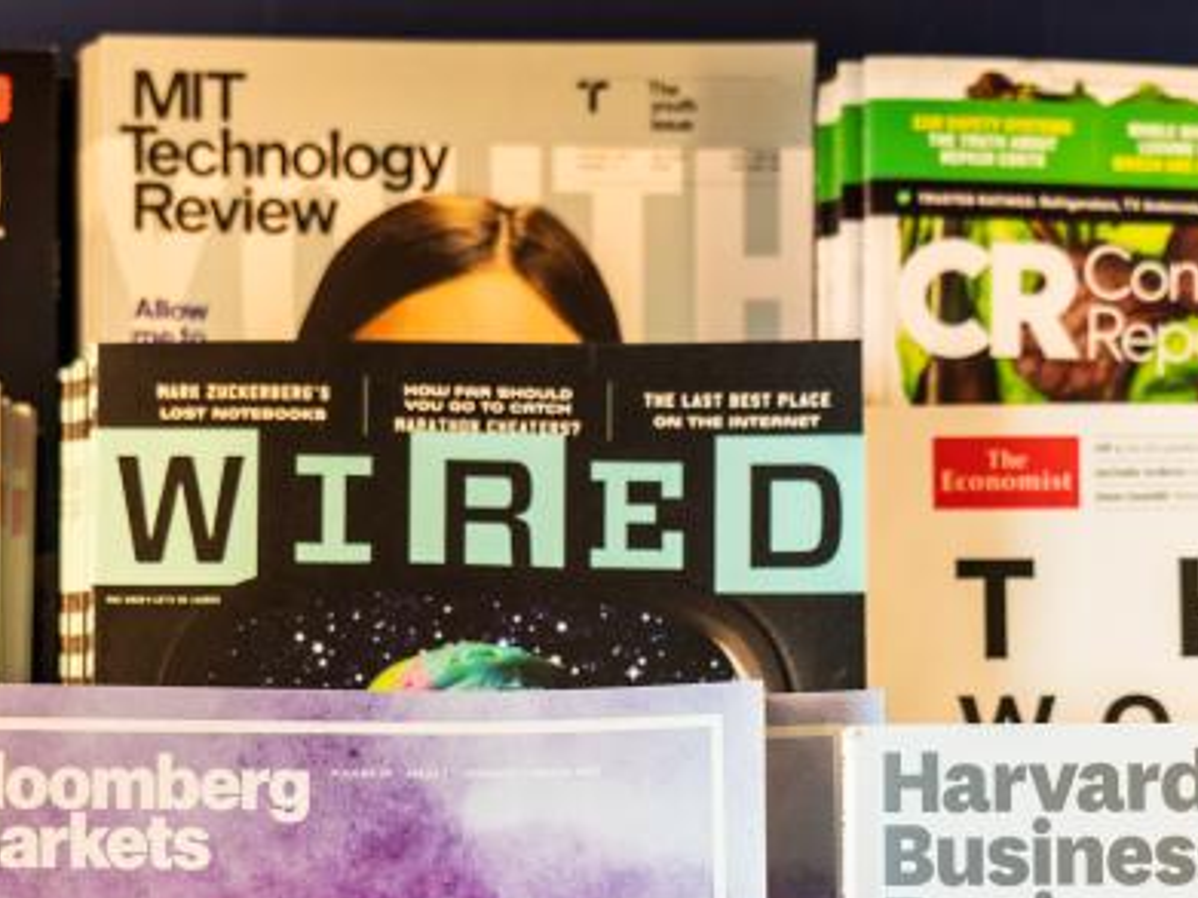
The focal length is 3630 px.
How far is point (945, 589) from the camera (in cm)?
98.5
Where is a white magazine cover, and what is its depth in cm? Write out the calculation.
Pixel: (445, 188)
Opposite edges: (84, 188), (807, 194)
Span in pixels = sqrt((807 - 84)^2 + (194 - 188)^2) = 723 px
Physical span ≈ 20.0 cm
Distance from the camera = focal length * physical span / span in pixels = 3630 * 20.0 / 723 = 100.4 cm
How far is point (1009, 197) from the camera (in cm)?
100.2
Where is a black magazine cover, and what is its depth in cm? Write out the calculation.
Pixel: (464, 516)
Opposite edges: (65, 516), (862, 510)
Span in pixels = sqrt((862 - 65)^2 + (516 - 510)^2) = 797 px
Physical span ≈ 20.8 cm
Distance from the camera = focal length * physical span / span in pixels = 3630 * 20.8 / 797 = 94.7 cm
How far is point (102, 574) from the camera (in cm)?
94.4
